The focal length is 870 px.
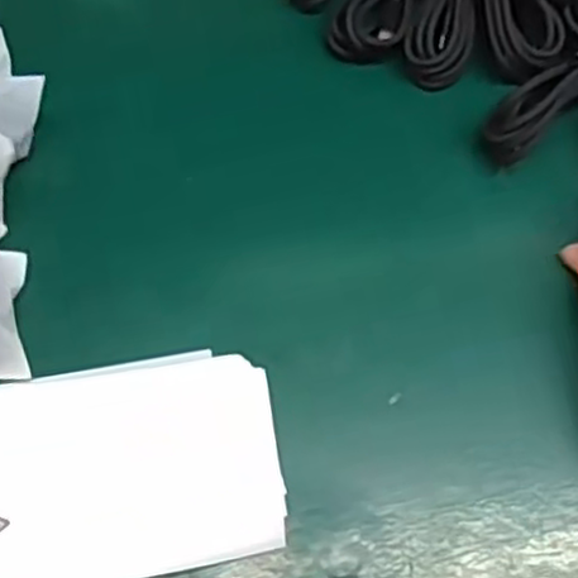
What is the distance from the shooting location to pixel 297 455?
391 millimetres

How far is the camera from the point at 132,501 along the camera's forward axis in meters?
0.378

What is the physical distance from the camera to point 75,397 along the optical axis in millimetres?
392

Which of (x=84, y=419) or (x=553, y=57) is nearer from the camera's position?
(x=84, y=419)

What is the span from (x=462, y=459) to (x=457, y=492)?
1.5 cm

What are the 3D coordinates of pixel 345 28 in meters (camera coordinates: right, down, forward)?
(0.027, -0.133, 0.461)

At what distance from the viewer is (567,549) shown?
387mm

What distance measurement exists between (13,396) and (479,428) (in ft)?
0.705

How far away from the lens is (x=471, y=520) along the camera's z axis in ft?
1.278

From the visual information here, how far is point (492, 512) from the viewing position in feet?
1.286

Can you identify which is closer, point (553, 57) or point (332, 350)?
point (332, 350)

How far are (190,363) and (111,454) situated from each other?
0.056 m

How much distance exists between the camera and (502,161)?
0.451 meters

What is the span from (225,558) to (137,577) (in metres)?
0.040

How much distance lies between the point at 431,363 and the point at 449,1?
19.1cm

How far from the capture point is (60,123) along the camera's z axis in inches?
19.22

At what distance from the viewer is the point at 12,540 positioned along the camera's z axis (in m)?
0.359

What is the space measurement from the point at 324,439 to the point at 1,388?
0.493 feet

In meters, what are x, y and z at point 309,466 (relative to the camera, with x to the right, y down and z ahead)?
(0.008, 0.080, 0.390)

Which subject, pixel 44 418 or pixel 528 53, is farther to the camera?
pixel 528 53

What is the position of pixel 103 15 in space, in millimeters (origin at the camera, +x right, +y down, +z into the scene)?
(-108, -156, 499)
